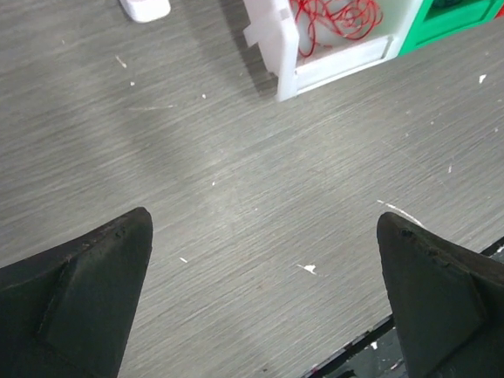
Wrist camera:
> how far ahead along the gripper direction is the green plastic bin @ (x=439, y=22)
23.1 centimeters
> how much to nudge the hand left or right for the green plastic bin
right: 15.4 centimeters
